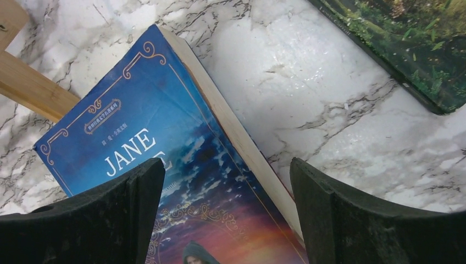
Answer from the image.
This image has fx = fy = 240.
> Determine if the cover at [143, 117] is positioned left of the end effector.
yes
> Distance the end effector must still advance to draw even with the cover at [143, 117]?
~1.1 inches
